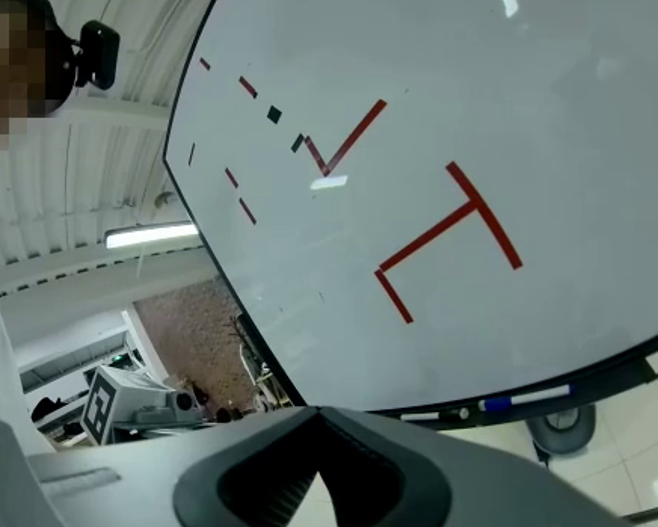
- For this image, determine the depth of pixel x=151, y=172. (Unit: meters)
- around 1.823 m
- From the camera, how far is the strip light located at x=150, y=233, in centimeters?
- around 182.4 cm
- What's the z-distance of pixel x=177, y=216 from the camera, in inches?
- around 92.8 in
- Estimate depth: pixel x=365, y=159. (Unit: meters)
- around 0.260 m
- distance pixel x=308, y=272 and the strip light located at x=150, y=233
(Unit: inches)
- around 87.5 in
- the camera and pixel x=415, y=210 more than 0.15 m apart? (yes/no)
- yes
